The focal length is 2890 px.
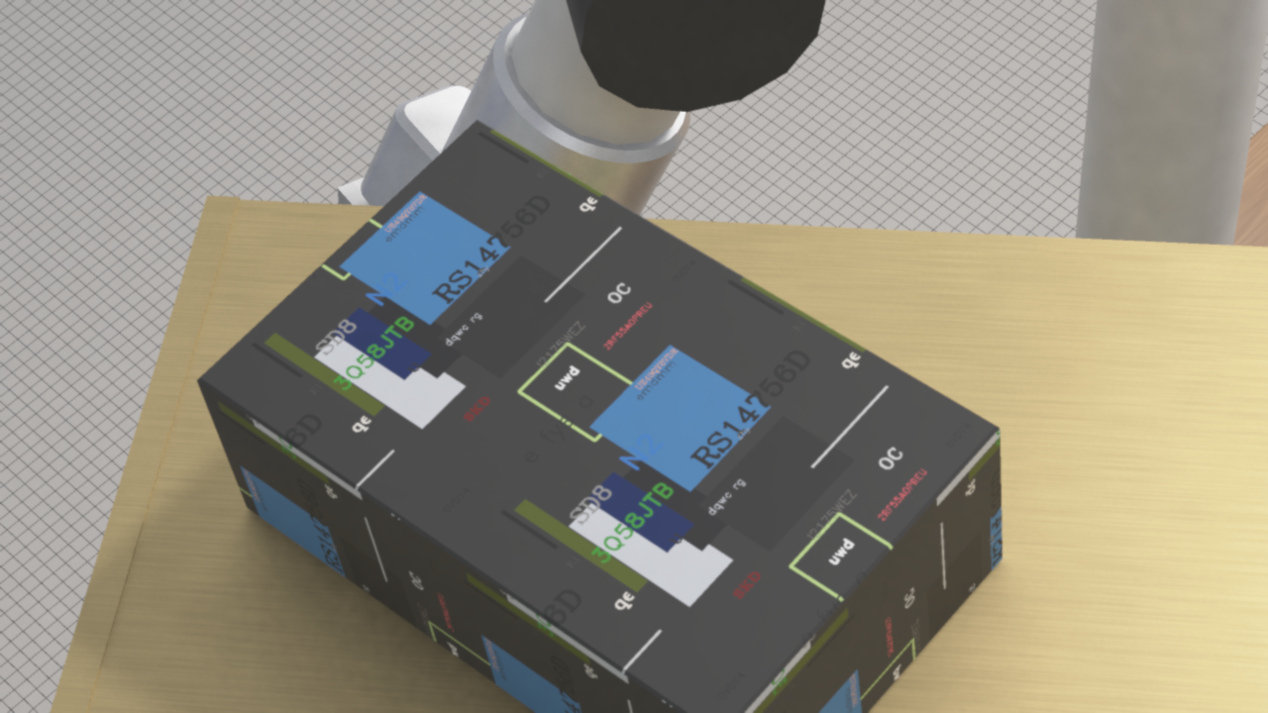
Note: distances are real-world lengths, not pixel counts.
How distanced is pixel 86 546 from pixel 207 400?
184.2 cm

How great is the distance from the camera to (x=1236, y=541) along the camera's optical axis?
68.4 centimetres

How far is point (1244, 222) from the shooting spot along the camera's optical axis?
5.252 ft

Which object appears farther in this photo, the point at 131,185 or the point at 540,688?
the point at 131,185

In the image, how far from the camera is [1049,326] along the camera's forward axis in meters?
0.727

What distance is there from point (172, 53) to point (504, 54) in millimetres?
1889

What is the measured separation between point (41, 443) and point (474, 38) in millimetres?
583

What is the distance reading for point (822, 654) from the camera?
24.67 inches

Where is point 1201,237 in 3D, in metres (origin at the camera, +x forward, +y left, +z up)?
(1.095, -0.215, 0.045)

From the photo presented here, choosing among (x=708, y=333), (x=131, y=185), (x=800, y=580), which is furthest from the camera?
(x=131, y=185)

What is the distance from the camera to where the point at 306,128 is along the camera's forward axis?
2.742 meters

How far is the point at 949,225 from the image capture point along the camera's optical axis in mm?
2585

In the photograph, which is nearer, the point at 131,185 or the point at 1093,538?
the point at 1093,538

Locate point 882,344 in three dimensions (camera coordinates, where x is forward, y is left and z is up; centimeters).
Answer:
(73.0, -6.3, 0.3)

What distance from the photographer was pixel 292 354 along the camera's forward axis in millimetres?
678

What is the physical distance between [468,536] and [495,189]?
0.100 m

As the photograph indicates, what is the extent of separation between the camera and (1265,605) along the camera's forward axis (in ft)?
2.206
